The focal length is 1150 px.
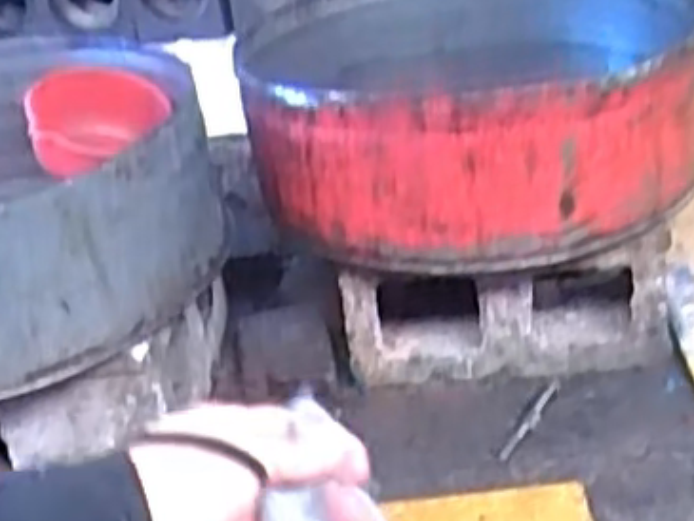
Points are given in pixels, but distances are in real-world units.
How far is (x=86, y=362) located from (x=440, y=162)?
16.13 inches

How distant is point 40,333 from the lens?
1.16m

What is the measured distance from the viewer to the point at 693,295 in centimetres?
141.8

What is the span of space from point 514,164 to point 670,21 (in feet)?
1.48

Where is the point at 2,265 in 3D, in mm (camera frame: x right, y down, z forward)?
(-331, 5, 1138)

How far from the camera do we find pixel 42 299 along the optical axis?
1156 millimetres

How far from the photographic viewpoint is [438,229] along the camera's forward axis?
47.00 inches

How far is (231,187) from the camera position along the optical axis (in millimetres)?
1807

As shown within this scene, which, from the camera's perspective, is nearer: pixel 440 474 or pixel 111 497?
pixel 111 497

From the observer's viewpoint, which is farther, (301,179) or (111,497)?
(301,179)

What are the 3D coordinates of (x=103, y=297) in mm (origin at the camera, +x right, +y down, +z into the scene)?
(-245, 37, 1181)

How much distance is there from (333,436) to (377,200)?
73.4cm

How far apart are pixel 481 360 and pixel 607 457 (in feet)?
0.66

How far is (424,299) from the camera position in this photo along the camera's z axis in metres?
1.40

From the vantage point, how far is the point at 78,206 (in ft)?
3.76

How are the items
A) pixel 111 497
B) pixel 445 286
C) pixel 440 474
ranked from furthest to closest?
pixel 445 286
pixel 440 474
pixel 111 497

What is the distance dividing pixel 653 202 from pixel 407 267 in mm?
277

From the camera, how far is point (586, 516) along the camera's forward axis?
1.12 m

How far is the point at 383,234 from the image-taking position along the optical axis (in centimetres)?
124.2

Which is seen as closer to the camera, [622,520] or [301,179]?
[622,520]

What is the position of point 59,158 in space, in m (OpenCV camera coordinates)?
(-0.340, -0.121, 1.396)

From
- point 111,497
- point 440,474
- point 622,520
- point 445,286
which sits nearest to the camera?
point 111,497

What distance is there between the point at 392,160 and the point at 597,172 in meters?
0.21
